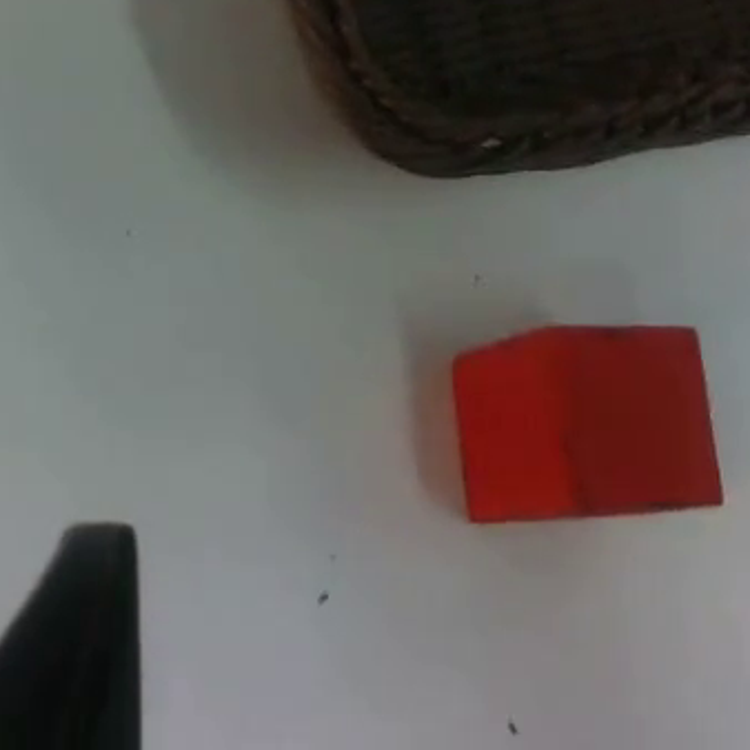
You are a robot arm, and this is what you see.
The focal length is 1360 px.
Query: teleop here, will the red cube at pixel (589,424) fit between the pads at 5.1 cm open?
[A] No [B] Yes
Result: [A]
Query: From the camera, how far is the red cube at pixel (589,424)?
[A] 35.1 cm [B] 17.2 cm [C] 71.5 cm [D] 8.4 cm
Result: [A]
